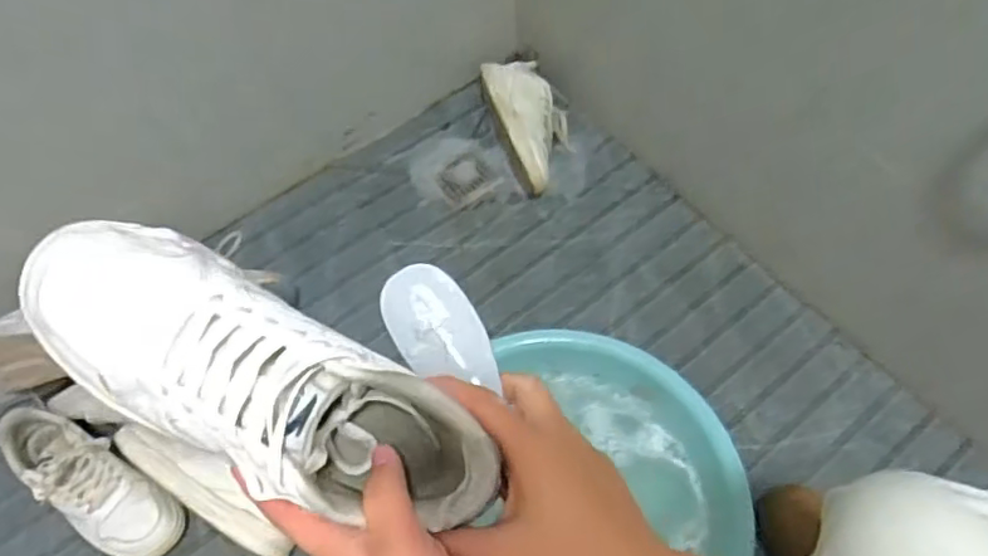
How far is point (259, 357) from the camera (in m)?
0.306
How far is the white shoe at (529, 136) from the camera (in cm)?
108.9
